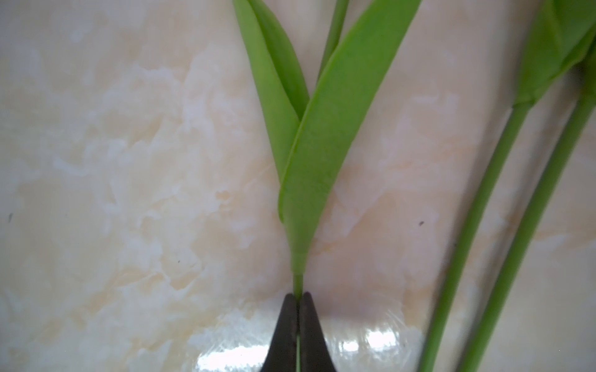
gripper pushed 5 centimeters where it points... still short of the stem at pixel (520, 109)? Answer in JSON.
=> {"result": false}
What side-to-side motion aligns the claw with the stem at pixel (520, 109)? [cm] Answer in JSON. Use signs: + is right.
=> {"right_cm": 8.6}
